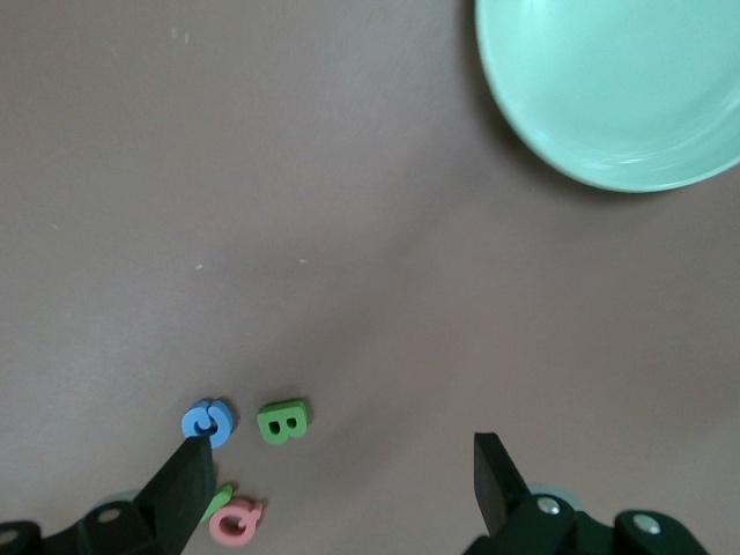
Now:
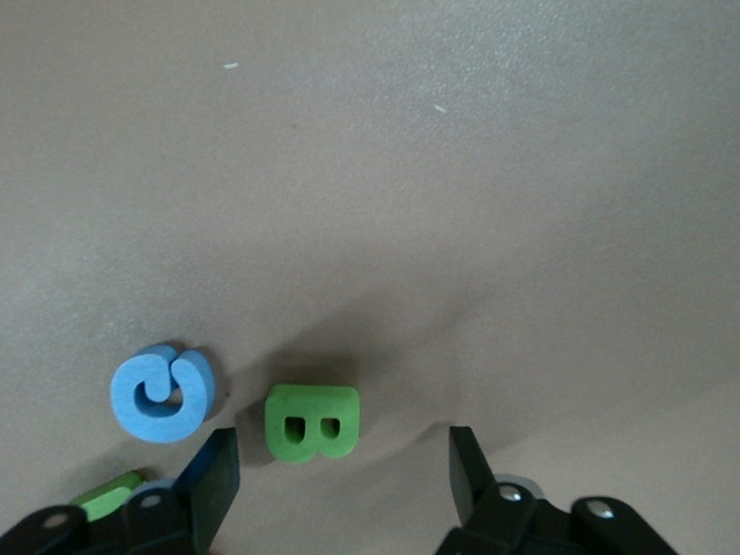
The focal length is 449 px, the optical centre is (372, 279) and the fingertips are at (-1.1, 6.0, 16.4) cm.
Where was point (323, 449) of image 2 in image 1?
[291, 433]
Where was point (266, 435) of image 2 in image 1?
[261, 433]
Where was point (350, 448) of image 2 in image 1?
[305, 429]
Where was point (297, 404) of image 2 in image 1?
[272, 415]
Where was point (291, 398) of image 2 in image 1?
[269, 413]
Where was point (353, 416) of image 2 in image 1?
[301, 414]
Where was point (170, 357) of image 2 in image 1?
[206, 407]
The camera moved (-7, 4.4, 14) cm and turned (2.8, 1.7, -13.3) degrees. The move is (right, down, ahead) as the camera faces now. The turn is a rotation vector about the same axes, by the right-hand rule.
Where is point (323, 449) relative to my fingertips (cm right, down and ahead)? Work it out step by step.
Match in image 1: (291, 433)
Lens distortion: small
With the camera's turn undone = (291, 433) rotated by (-2.8, -1.7, 13.3) degrees = (239, 434)
Disparity in x = 239 - 323 = -84 px
Pixels from centre = 239 - 372 = -133 px
Depth = (focal length * move right - pixels from centre * move ahead) / disparity = (449 * (-7) - (-133) * 14) / (-84) = (-3143 - (-1862)) / (-84) = -1281 / (-84) = 15.2 cm
Right of the camera = (x - centre x) * depth / focal length = (323 - 372) * 15.2 / 449 = -1.7 cm
Down from the camera = (y - centre y) * depth / focal length = (449 - 279) * 15.2 / 449 = 5.8 cm
From the fingertips = (right, down, depth) - fingertips = (-1.7, 5.8, 15.2) - (-1.1, 6.0, 16.4) = (-0.6, -0.2, -1.2) cm
Between the fingers? yes
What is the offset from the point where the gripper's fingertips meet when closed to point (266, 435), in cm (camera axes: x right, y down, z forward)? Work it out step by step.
Match in image 1: (261, 433)
Lens distortion: small
With the camera's turn undone = (261, 433) rotated by (-2.8, -1.7, 13.3) degrees = (209, 427)
Disparity in x = 209 - 266 = -57 px
Pixels from centre = 209 - 372 = -163 px
Depth = (focal length * move right - pixels from centre * move ahead) / disparity = (449 * (-7) - (-163) * 14) / (-57) = (-3143 - (-2282)) / (-57) = -861 / (-57) = 15.1 cm
Right of the camera = (x - centre x) * depth / focal length = (266 - 372) * 15.1 / 449 = -3.6 cm
Down from the camera = (y - centre y) * depth / focal length = (435 - 279) * 15.1 / 449 = 5.2 cm
From the fingertips = (right, down, depth) - fingertips = (-3.6, 5.2, 15.1) - (-1.1, 6.0, 16.4) = (-2.5, -0.8, -1.3) cm
Between the fingers? maybe
